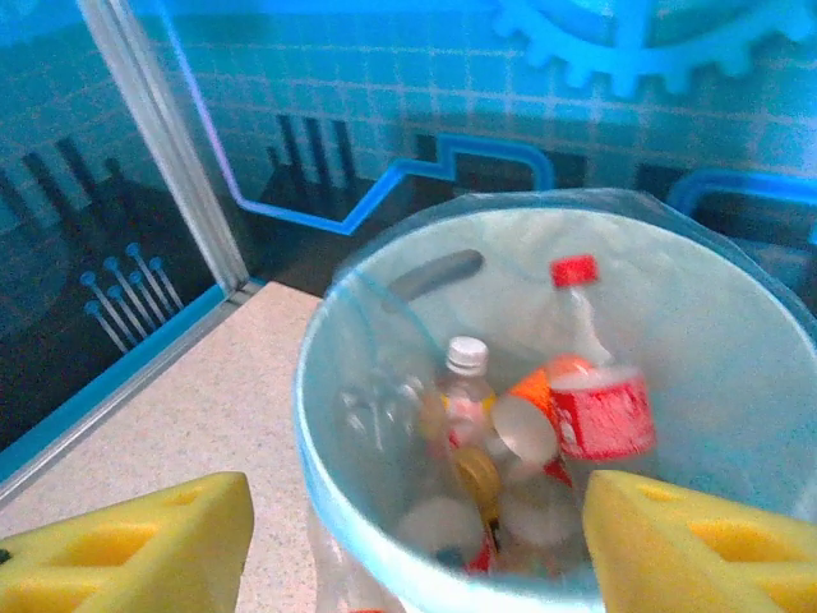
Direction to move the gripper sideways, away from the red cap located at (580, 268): left.
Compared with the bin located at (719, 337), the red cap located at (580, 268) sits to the left in the photo.
